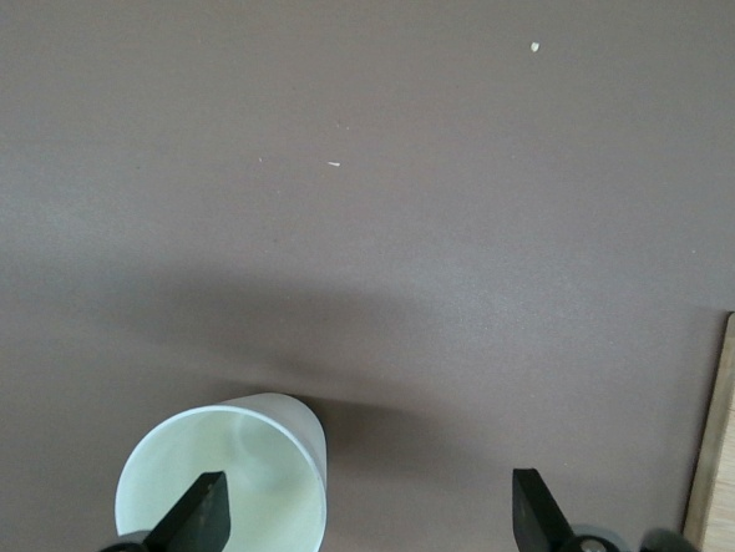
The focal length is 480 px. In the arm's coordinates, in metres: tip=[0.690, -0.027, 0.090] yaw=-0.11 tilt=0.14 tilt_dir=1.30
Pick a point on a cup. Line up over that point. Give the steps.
Cup: at (262, 439)
Going straight down, the gripper lands at: (376, 417)
Offset right in the image ~ -0.060 m
Offset up in the image ~ -0.011 m
Image right, in the arm's axes = (cos(yaw), sin(yaw)) = (cos(-0.11), sin(-0.11)) = (0.994, -0.110)
Image up, in the arm's axes = (-sin(yaw), cos(yaw)) = (0.110, 0.994)
Move = offset right * image right + offset up * image up = -0.060 * (0.994, -0.110) + (-0.011) * (0.110, 0.994) = (-0.061, -0.004) m
Target = tip + move = (0.690, -0.027) + (-0.061, -0.004) = (0.629, -0.031) m
Distance to move = sqrt((-0.061)**2 + (-0.004)**2) = 0.061 m
Lined up already (within 0.02 m)? 0.061 >= 0.02, so no
